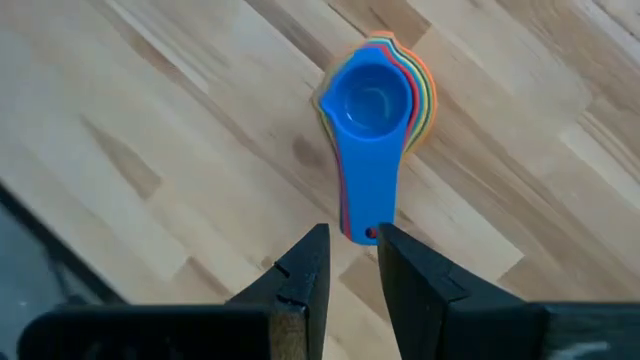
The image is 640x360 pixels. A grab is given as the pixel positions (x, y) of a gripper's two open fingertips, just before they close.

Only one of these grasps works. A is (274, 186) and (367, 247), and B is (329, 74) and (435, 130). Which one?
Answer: B

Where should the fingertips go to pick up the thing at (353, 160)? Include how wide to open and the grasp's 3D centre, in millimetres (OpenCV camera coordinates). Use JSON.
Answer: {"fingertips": [[312, 120], [430, 142]], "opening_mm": 90, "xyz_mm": [33, -37, 245]}

